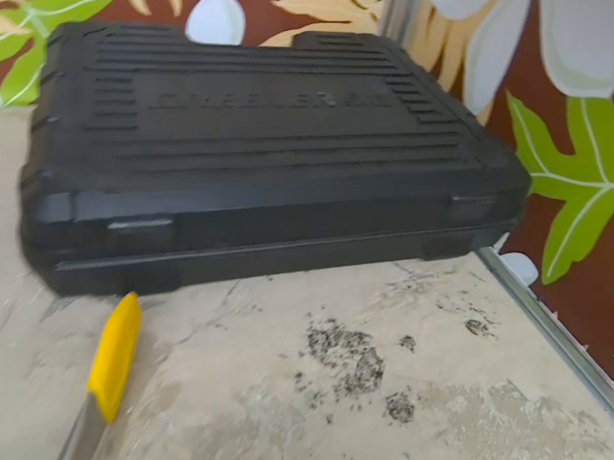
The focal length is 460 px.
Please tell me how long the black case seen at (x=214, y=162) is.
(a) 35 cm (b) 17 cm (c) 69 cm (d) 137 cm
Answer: a
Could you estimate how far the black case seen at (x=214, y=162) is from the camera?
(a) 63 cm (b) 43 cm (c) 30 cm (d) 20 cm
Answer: c
